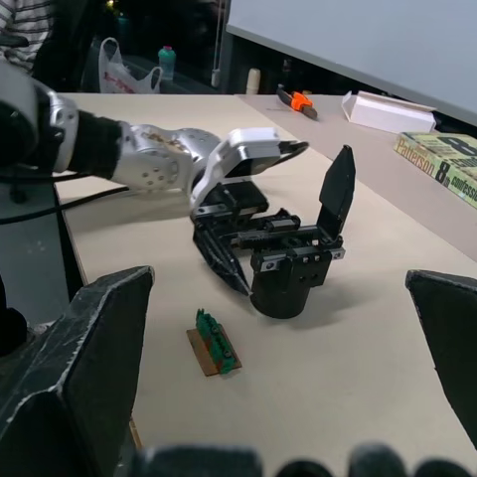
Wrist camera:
the white box at pixel (377, 111) grip opening - 7.0 cm.
